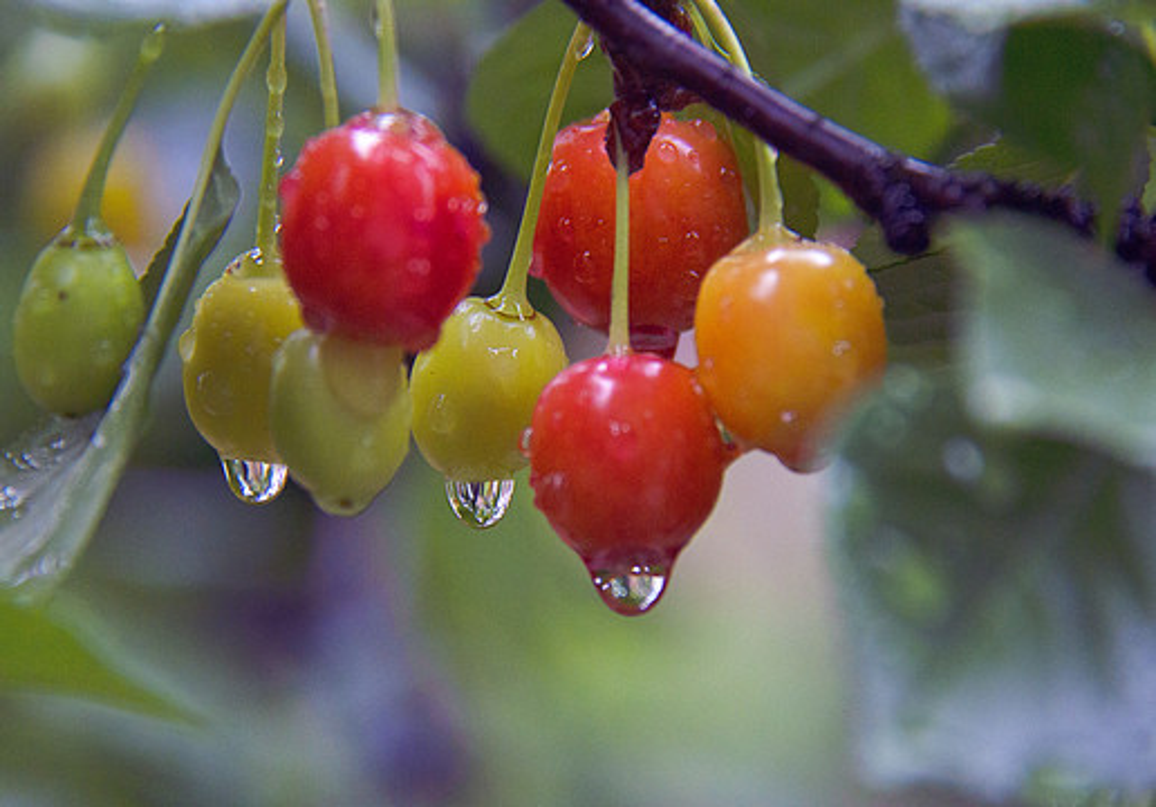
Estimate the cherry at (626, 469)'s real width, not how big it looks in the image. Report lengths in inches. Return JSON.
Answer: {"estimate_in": 0.6}
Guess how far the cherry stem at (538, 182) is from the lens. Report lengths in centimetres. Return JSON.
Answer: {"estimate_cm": 17.0}
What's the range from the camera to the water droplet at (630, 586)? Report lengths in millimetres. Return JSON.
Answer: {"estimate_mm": 158}
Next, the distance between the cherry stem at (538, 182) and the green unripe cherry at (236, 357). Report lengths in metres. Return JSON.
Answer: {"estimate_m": 0.030}
